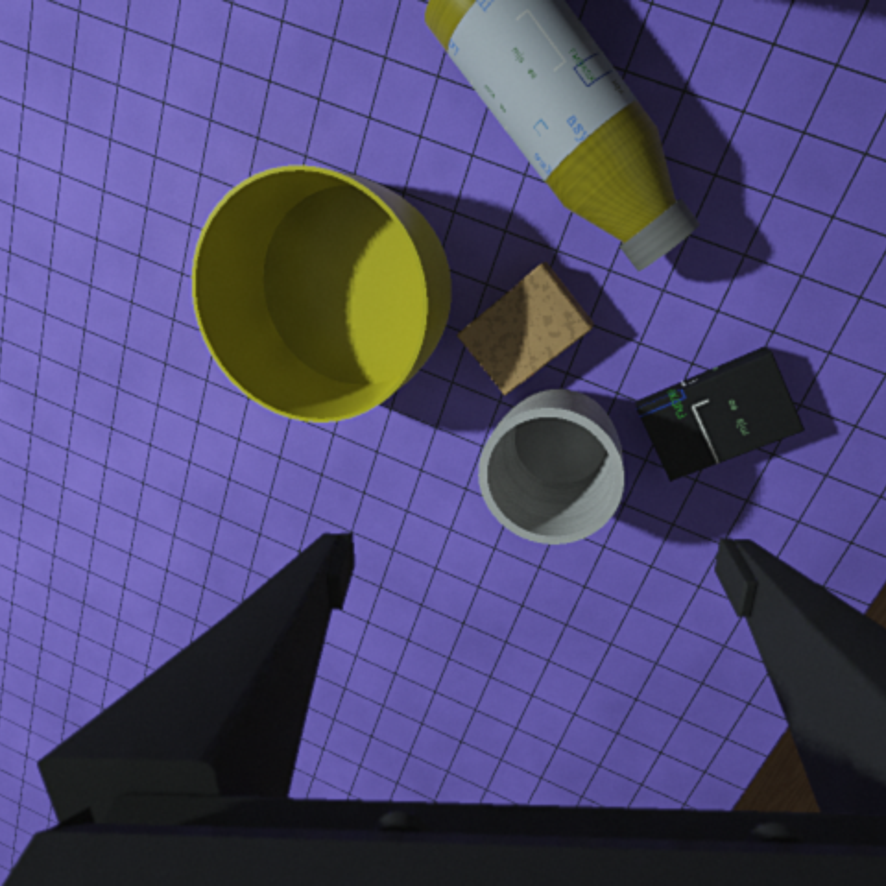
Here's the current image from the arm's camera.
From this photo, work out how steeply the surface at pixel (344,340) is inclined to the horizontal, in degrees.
0°
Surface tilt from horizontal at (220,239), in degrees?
89°
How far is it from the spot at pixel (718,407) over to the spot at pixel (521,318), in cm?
10 cm
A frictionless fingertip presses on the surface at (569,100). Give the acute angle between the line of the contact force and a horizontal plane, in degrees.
84°
